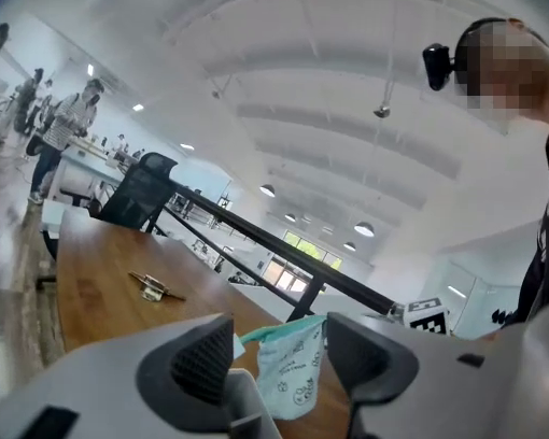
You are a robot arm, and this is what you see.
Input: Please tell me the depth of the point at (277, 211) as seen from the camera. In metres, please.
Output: 5.59
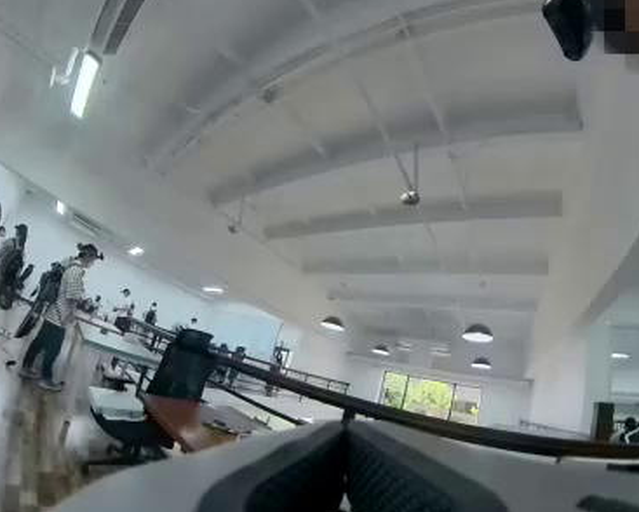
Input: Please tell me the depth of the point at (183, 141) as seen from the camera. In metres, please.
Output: 3.25
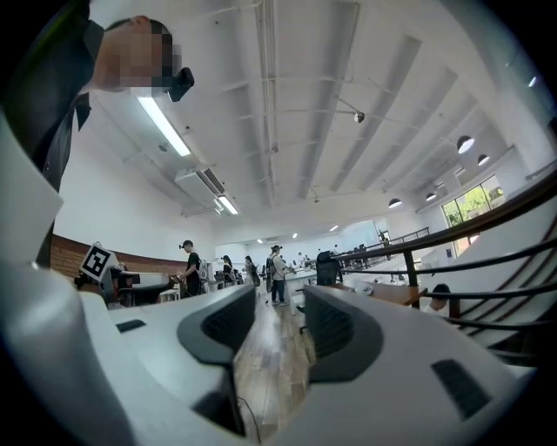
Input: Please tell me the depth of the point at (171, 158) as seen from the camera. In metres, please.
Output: 2.04
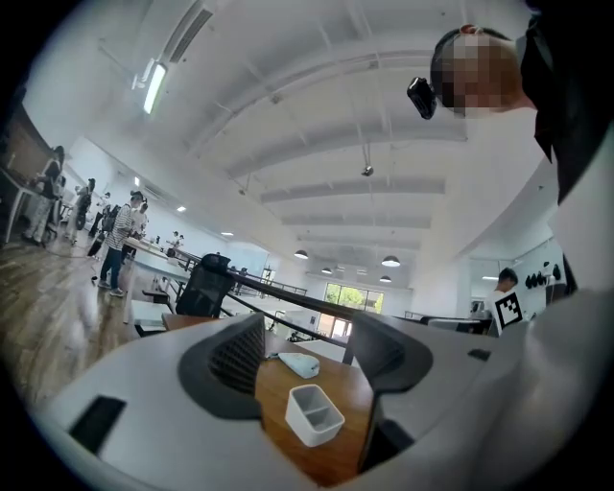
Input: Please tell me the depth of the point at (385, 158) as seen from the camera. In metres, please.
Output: 2.40
